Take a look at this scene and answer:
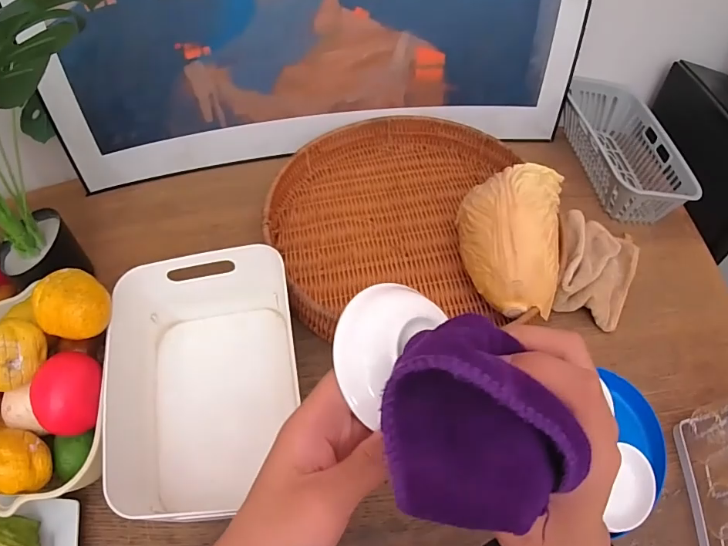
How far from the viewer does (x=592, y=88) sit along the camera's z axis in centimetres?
65.8

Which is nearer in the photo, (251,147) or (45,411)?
(45,411)

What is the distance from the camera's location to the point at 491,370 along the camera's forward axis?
16.2 cm

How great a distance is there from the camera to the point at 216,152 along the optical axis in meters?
0.612

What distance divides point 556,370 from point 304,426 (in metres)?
0.121

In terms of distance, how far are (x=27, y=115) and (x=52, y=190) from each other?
129mm

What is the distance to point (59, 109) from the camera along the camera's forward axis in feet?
1.629

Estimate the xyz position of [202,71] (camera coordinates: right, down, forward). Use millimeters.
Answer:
(-189, -251, 518)

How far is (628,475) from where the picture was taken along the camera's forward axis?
1.218 feet

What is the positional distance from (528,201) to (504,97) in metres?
0.227

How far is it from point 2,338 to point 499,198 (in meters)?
0.492

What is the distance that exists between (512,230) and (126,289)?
1.237 ft

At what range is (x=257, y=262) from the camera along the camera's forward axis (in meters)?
0.453

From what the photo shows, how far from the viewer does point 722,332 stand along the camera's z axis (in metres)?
0.492

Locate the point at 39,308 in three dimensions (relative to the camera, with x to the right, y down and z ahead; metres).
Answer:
(-0.290, 0.022, 0.355)

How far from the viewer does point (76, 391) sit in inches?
13.36

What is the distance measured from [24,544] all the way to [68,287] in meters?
0.243

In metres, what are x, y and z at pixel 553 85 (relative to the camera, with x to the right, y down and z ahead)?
(0.266, -0.271, 0.597)

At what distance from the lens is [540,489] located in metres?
0.154
